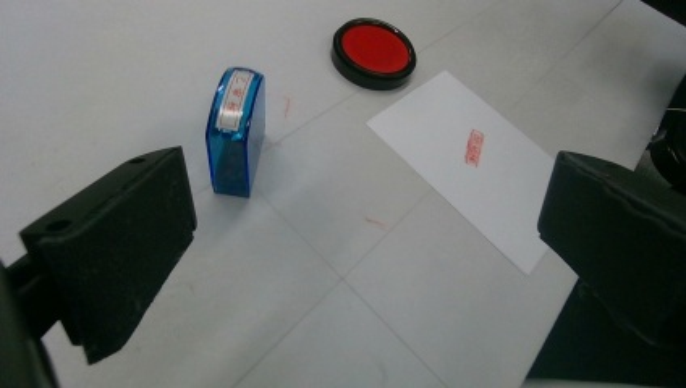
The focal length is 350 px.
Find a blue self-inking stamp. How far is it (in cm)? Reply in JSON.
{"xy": [235, 134], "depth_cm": 16.3}
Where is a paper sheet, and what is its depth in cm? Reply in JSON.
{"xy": [484, 165], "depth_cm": 25.9}
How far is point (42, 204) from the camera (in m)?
0.178
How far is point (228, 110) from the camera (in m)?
0.164
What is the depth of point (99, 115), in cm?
21.1
